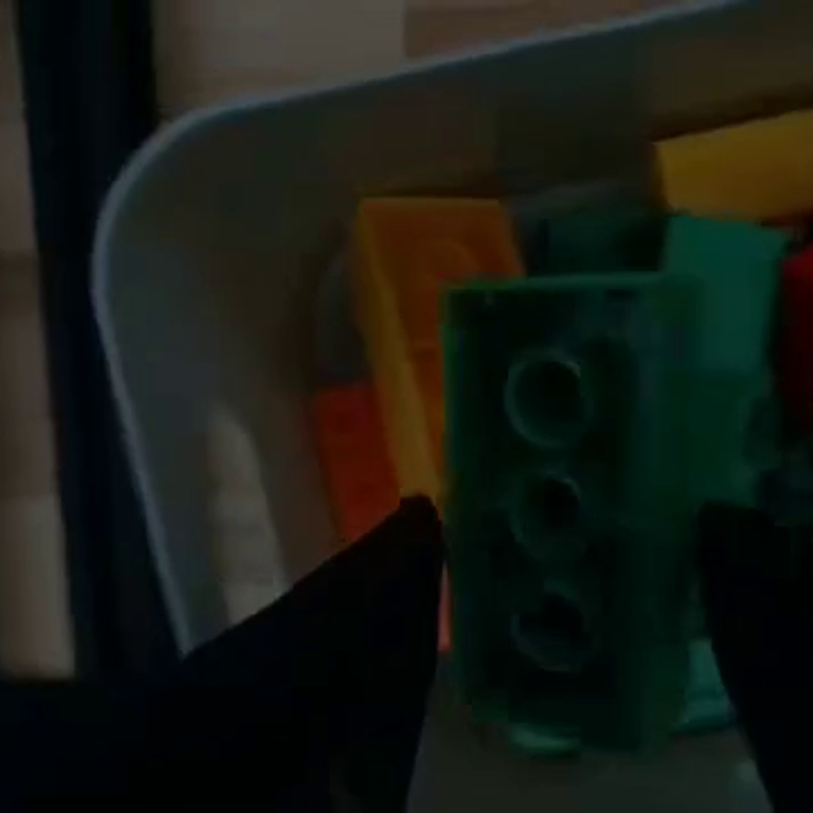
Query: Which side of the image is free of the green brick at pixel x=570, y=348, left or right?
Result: left
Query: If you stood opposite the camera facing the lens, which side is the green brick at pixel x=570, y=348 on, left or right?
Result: left
